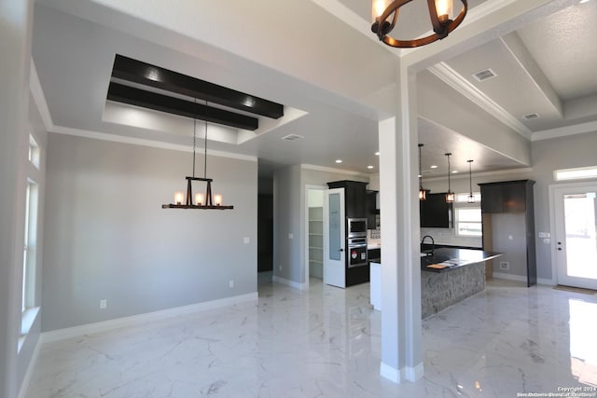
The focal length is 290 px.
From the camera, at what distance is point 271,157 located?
19.1ft

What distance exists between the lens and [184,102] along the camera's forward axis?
11.9ft

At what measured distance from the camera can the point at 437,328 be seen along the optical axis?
159 inches

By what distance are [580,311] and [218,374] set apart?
5.63 m

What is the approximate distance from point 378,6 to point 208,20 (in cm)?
96

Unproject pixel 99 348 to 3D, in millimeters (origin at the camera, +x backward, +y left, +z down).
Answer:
(-3471, 2410, 1806)

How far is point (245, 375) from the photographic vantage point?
286 centimetres

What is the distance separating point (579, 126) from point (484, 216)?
2655 mm

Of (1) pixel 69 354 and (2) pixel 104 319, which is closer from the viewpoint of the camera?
(1) pixel 69 354

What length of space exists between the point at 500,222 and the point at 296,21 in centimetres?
753

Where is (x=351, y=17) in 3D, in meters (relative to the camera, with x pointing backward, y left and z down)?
(-2.33, -0.43, -1.48)

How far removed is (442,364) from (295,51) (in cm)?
334

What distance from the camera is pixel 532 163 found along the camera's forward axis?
6617mm

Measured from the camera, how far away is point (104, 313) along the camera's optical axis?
4.01 meters

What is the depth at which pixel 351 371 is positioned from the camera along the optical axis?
2.92 m

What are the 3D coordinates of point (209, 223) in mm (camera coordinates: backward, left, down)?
(-5105, 1586, 432)

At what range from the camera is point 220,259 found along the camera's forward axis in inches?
205

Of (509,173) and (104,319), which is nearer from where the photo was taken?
(104,319)

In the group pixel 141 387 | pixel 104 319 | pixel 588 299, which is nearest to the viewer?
pixel 141 387

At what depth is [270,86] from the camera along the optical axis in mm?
2336

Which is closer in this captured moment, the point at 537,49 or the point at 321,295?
the point at 537,49

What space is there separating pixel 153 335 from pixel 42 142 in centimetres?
277

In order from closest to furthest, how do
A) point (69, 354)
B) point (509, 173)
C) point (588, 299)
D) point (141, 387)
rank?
point (141, 387) < point (69, 354) < point (588, 299) < point (509, 173)
